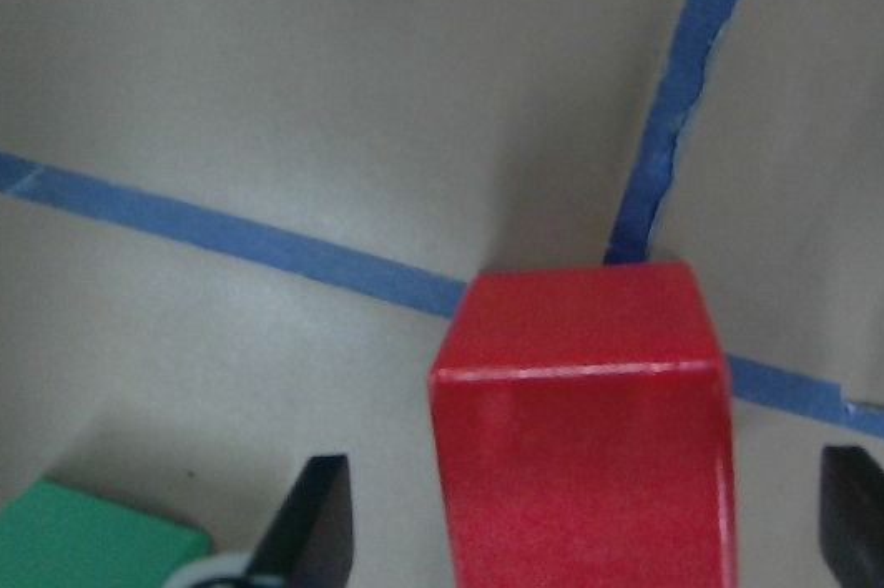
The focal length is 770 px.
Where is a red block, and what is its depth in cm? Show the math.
Location: (579, 441)
Endpoints: (433, 434), (729, 424)
Apparent size = sqrt((729 - 433)^2 + (434 - 424)^2) = 296 px
Actual size ≈ 4.8 cm
Distance from the camera = focal length * actual size / apparent size = 770 * 4.8 / 296 = 12.5 cm
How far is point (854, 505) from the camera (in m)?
0.13
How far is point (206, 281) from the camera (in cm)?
18.1
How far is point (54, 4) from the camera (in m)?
0.17
